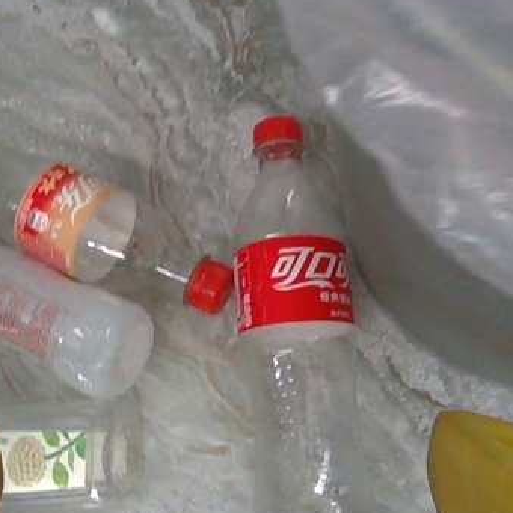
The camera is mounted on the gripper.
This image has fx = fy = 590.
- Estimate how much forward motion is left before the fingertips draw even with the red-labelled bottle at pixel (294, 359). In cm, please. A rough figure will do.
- About 16 cm, forward only.
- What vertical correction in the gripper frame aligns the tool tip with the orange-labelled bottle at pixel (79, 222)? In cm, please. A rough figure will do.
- Go 7 cm down.
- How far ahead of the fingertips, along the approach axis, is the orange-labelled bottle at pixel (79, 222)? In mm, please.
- 232 mm forward.
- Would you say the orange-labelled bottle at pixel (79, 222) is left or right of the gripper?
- Left, I think.
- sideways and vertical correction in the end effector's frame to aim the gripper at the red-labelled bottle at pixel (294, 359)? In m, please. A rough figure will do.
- The gripper should go 0.04 m right and 0.11 m down.
